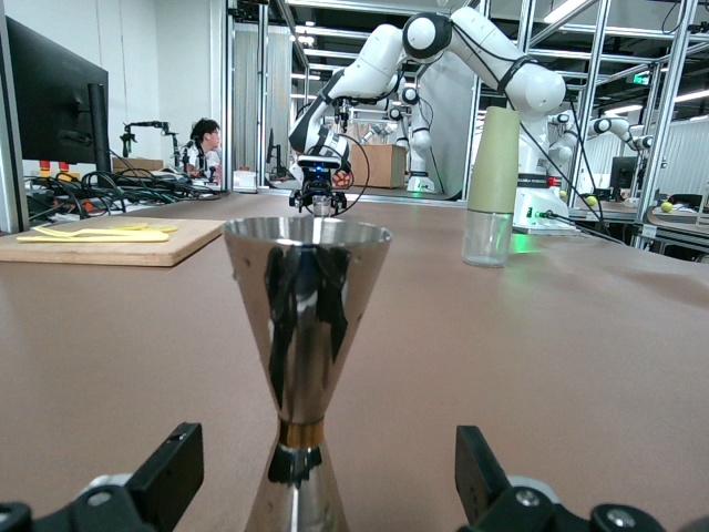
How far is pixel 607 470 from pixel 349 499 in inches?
4.97

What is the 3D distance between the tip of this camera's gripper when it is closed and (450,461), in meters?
0.074

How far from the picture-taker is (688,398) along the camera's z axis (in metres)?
0.280

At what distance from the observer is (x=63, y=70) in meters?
1.188

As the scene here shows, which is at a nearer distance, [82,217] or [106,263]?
[106,263]

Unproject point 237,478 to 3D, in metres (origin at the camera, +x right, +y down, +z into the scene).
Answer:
(-0.052, 0.089, 0.184)

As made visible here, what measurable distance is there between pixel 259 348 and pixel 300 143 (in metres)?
1.146

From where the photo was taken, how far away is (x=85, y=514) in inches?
3.81

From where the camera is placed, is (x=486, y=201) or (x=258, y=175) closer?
(x=486, y=201)

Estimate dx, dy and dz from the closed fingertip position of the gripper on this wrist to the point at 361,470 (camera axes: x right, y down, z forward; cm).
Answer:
(1.2, 2.9, 3.0)

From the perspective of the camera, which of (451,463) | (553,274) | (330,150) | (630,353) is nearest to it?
(451,463)

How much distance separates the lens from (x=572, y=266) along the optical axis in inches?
27.88

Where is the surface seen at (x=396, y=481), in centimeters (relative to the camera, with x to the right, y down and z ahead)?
(1.7, 9.3, 18.8)

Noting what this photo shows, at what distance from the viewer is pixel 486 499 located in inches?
4.47

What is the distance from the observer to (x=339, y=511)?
14.4cm

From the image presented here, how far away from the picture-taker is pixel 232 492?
0.176 meters

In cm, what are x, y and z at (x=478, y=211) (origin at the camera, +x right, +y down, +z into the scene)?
(18.2, -9.1, 65.3)

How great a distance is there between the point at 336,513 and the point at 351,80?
3.896ft

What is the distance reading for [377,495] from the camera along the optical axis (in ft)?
0.589

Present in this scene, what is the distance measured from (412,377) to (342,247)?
0.667ft

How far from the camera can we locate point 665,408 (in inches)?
10.49

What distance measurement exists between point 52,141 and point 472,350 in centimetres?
131.0

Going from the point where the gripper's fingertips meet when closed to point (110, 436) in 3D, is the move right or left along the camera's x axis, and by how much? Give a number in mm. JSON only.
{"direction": "left", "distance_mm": 110}

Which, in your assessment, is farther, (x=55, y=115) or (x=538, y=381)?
(x=55, y=115)

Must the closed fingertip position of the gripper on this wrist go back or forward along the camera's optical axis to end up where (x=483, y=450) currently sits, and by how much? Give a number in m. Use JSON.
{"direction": "back", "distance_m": 0.035}

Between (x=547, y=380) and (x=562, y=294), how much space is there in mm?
265

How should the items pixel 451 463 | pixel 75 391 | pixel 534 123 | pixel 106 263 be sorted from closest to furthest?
pixel 451 463 < pixel 75 391 < pixel 106 263 < pixel 534 123
